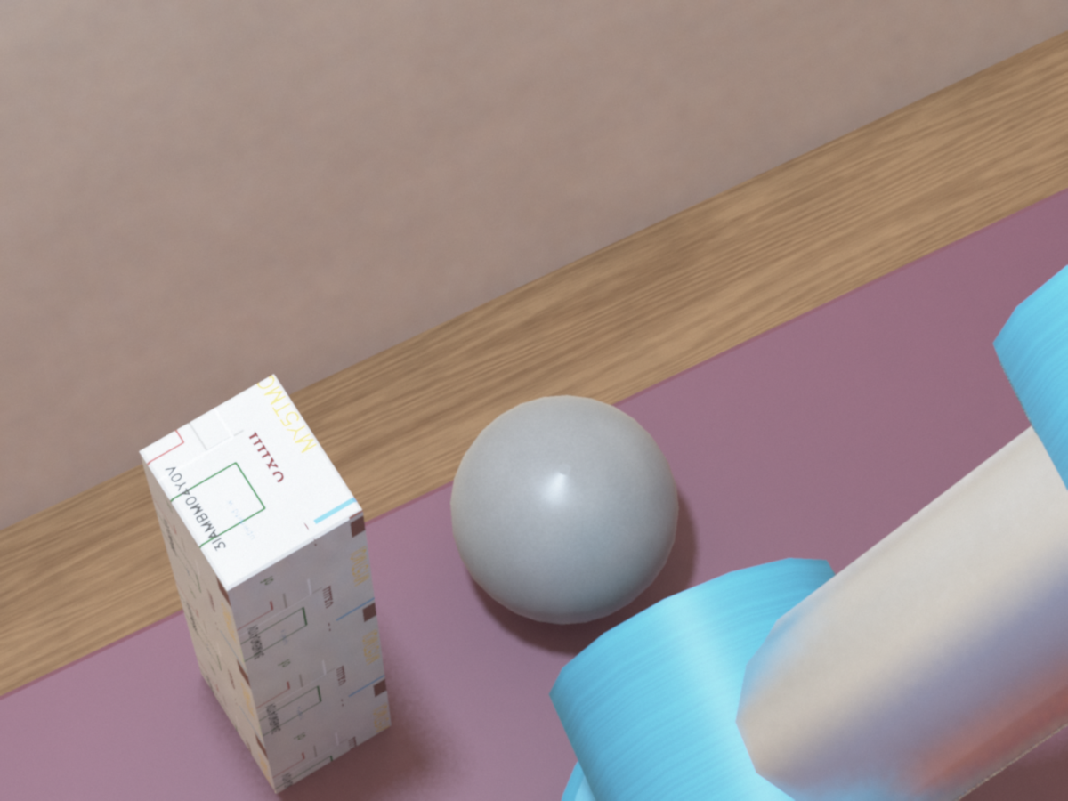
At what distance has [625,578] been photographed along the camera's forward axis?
3.634ft

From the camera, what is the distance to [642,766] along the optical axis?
100.3 centimetres

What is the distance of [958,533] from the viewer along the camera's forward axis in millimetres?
943

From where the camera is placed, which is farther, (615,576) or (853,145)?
(853,145)

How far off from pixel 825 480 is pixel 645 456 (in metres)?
0.080

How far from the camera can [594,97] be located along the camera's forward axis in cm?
181.2

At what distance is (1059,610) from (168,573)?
104.1 centimetres

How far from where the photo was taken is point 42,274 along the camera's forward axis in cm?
169.5

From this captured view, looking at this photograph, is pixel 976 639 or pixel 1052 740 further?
pixel 1052 740

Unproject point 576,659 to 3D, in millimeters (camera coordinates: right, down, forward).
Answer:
(11, 68, 1019)

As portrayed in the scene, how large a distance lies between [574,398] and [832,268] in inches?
34.18

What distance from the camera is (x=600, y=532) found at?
43.20 inches

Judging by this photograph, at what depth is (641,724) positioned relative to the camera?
1003 millimetres

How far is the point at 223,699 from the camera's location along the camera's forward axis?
112.4 cm

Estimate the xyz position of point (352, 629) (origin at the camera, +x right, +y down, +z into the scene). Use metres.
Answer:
(-0.049, 0.062, 1.042)

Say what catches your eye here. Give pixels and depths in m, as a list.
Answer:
- box (272, 580): 0.973 m

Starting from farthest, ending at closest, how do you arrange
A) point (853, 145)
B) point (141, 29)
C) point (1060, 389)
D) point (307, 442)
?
point (853, 145) > point (141, 29) > point (307, 442) > point (1060, 389)

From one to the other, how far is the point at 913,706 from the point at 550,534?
0.171 meters
